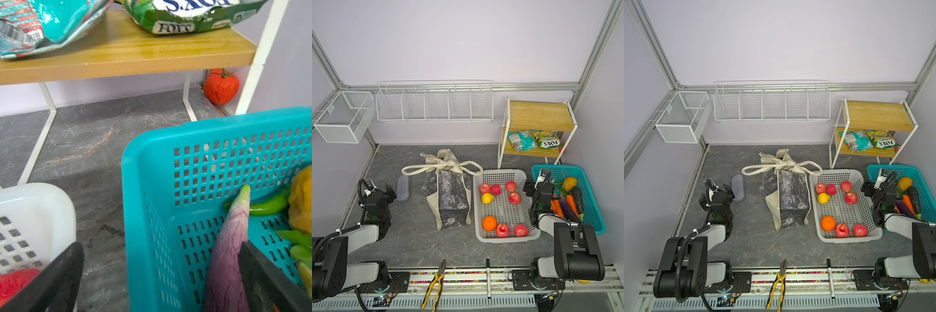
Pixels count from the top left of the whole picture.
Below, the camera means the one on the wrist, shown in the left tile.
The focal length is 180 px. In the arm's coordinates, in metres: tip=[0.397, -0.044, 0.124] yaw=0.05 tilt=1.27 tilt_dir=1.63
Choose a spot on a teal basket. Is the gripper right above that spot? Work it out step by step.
Teal basket: pixel (152, 167)
Where the gripper would land: (160, 266)
Offset right in the picture ≈ -0.008 m
Offset up in the picture ≈ 0.081 m
Picture right, in the arm's axes = (cos(yaw), sin(yaw)) = (cos(0.05), sin(0.05)) = (0.999, 0.050)
Picture up, in the arm's axes = (-sin(yaw), cos(yaw)) = (-0.050, 0.999)
Move = offset right × picture right + offset up × picture up = -0.008 × (0.999, 0.050) + 0.081 × (-0.050, 0.999) = (-0.012, 0.081) m
Target = tip + move = (0.397, -0.044) + (-0.012, 0.081) = (0.385, 0.037) m
Length of the move = √((-0.012)² + 0.081²) = 0.082 m
Lined up (within 0.02 m)? 0.082 ≥ 0.02, so no
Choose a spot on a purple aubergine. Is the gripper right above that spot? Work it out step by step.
Purple aubergine: pixel (229, 246)
Where the gripper would land: (160, 266)
Offset right in the picture ≈ 0.064 m
Offset up in the picture ≈ 0.031 m
Picture right, in the arm's axes = (cos(yaw), sin(yaw)) = (cos(0.05), sin(0.05)) = (0.999, 0.050)
Picture up, in the arm's axes = (-sin(yaw), cos(yaw)) = (-0.050, 0.999)
Move = offset right × picture right + offset up × picture up = 0.064 × (0.999, 0.050) + 0.031 × (-0.050, 0.999) = (0.062, 0.034) m
Target = tip + move = (0.397, -0.044) + (0.062, 0.034) = (0.459, -0.010) m
Length of the move = √(0.062² + 0.034²) = 0.071 m
Lined up (within 0.02 m)? 0.071 ≥ 0.02, so no
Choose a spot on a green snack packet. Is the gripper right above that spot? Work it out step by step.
Green snack packet: pixel (182, 14)
Where the gripper would land: (160, 266)
Offset right in the picture ≈ 0.024 m
Offset up in the picture ≈ 0.169 m
Picture right, in the arm's axes = (cos(yaw), sin(yaw)) = (cos(0.05), sin(0.05)) = (0.999, 0.050)
Picture up, in the arm's axes = (-sin(yaw), cos(yaw)) = (-0.050, 0.999)
Move = offset right × picture right + offset up × picture up = 0.024 × (0.999, 0.050) + 0.169 × (-0.050, 0.999) = (0.016, 0.170) m
Target = tip + move = (0.397, -0.044) + (0.016, 0.170) = (0.413, 0.126) m
Length of the move = √(0.016² + 0.170²) = 0.171 m
Lined up (within 0.02 m)? 0.171 ≥ 0.02, so no
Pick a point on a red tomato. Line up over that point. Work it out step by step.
Red tomato: pixel (221, 85)
Where the gripper would land: (160, 266)
Offset right in the picture ≈ 0.131 m
Offset up in the picture ≈ 0.330 m
Picture right, in the arm's axes = (cos(yaw), sin(yaw)) = (cos(0.05), sin(0.05)) = (0.999, 0.050)
Picture up, in the arm's axes = (-sin(yaw), cos(yaw)) = (-0.050, 0.999)
Move = offset right × picture right + offset up × picture up = 0.131 × (0.999, 0.050) + 0.330 × (-0.050, 0.999) = (0.114, 0.336) m
Target = tip + move = (0.397, -0.044) + (0.114, 0.336) = (0.511, 0.292) m
Length of the move = √(0.114² + 0.336²) = 0.355 m
Already lined up (within 0.02 m)? 0.355 ≥ 0.02, so no
